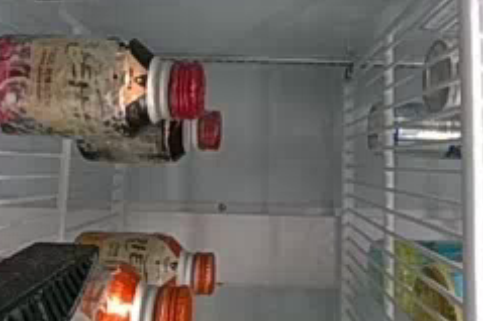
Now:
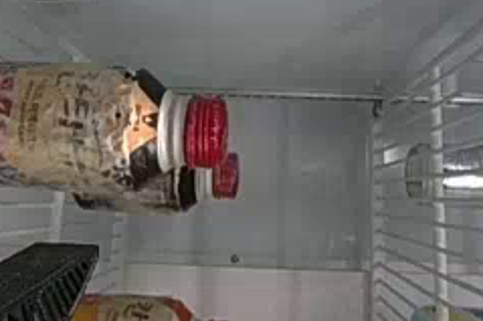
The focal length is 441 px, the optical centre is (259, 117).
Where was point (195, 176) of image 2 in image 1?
[182, 130]
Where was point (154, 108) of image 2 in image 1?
[144, 70]
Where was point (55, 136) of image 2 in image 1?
[65, 93]
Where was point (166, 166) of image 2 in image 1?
[155, 118]
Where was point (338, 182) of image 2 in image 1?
[315, 139]
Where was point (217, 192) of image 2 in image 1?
[202, 144]
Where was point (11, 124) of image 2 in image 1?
[30, 84]
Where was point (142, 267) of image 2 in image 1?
[141, 214]
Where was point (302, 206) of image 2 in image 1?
[282, 160]
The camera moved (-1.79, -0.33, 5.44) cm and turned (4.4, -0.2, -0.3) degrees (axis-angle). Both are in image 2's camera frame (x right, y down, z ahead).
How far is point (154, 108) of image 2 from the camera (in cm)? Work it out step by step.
Same point in image 1: (144, 70)
Lens distortion: small
Without the rotation = (144, 70) rotated by (-4.4, 0.2, 0.3) degrees = (146, 103)
Shift in x = 146 − 154 = -8 px, too small to triangulate
Estimated depth ≈ 20.8 cm
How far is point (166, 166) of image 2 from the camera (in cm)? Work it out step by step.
Same point in image 1: (155, 118)
Lens distortion: small
Without the rotation = (155, 118) rotated by (-4.4, 0.2, 0.3) degrees = (156, 151)
Shift in y = 151 − 166 = -15 px
Pixels from centre = 151 − 117 = 34 px
Depth = (focal length × move down − pixels from centre × move ahead) / shift = (441 × (-0.33) − 34 × 5.44) / (-15) = (-145.53 − 184.96) / (-15) = -330.49 / (-15) = 22.0 cm
